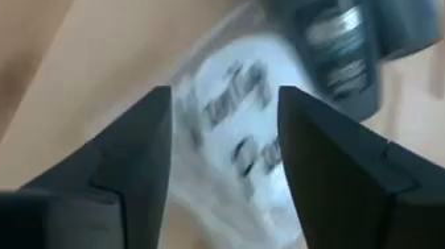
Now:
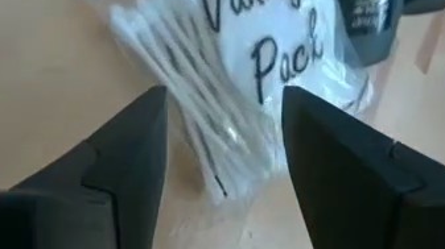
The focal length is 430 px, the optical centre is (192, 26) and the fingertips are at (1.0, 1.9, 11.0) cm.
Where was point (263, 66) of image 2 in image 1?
[246, 164]
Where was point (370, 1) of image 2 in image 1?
[342, 70]
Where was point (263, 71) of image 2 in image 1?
[247, 168]
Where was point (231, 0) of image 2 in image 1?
[209, 114]
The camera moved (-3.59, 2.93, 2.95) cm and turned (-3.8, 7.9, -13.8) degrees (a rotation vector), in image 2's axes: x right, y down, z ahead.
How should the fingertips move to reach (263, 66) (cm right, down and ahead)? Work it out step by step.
Same point in image 1: (246, 164)
Lens distortion: small
With the camera's turn undone = (246, 164) rotated by (3.8, -7.9, 13.8) degrees = (156, 135)
Shift in x = 156 - 263 = -107 px
Pixels from centre = 156 - 192 = -36 px
Depth = (focal length * move right - pixels from centre * move ahead) / shift = (430 * (-3.59) - (-36) * 2.95) / (-107) = (-1543.7 - (-106.2)) / (-107) = -1437.5 / (-107) = 13.4 cm
Right of the camera = (x - centre x) * depth / focal length = (263 - 192) * 13.4 / 430 = 2.2 cm
Down from the camera = (y - centre y) * depth / focal length = (66 - 26) * 13.4 / 430 = 1.2 cm
From the fingertips = (right, down, depth) - fingertips = (2.2, 1.2, 13.4) - (1.0, 1.9, 11.0) = (1.2, -0.7, 2.4) cm
If I closed now, would that point be between the fingertips? no
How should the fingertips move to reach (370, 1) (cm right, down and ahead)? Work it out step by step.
Same point in image 1: (342, 70)
Lens distortion: small
With the camera's turn undone = (342, 70) rotated by (3.8, -7.9, 13.8) degrees = (267, 67)
Shift in x = 267 - 370 = -103 px
Pixels from centre = 267 - 192 = 75 px
Depth = (focal length * move right - pixels from centre * move ahead) / shift = (430 * (-3.59) - 75 * 2.95) / (-103) = (-1543.7 - 221.25) / (-103) = -1764.95 / (-103) = 17.1 cm
Right of the camera = (x - centre x) * depth / focal length = (370 - 192) * 17.1 / 430 = 7.1 cm
Down from the camera = (y - centre y) * depth / focal length = (1 - 26) * 17.1 / 430 = -1.0 cm
From the fingertips = (right, down, depth) - fingertips = (7.1, -1.0, 17.1) - (1.0, 1.9, 11.0) = (6.1, -2.9, 6.1) cm
If I closed now, would that point be between the fingertips? no
